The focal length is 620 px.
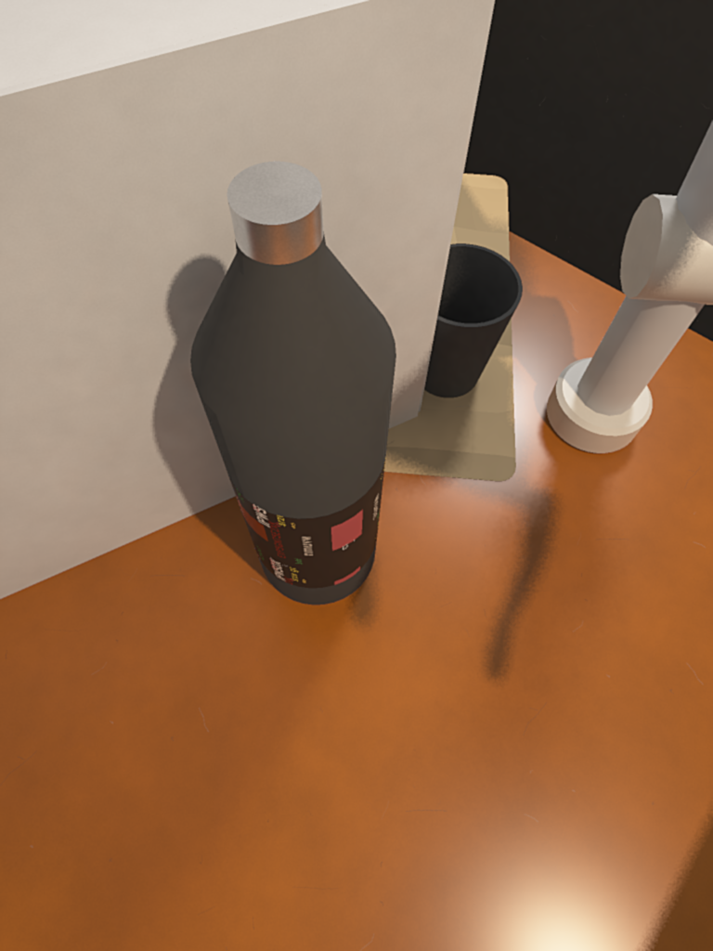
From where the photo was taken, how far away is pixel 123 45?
21.6 cm

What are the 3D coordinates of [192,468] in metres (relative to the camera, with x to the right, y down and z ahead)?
(-0.114, -0.005, 0.431)

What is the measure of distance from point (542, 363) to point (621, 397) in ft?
0.340

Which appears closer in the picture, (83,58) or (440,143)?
(83,58)

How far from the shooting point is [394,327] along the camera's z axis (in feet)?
1.337

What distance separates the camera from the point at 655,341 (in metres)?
0.411

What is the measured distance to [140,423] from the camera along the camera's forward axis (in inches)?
14.39

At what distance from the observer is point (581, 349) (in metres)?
0.564

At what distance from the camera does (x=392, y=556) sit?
1.540 ft

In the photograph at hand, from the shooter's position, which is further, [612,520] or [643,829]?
[612,520]

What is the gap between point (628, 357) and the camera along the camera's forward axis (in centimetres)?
43.1

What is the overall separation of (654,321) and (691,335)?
214 millimetres

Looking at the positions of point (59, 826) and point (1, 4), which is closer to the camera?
point (1, 4)

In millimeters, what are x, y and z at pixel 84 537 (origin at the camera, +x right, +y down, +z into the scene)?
(-192, 43, 436)

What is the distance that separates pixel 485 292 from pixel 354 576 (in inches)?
9.95

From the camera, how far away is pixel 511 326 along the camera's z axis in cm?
57.6

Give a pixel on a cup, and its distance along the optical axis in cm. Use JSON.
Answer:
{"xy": [471, 301], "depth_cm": 51.5}

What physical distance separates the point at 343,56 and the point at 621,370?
11.51 inches
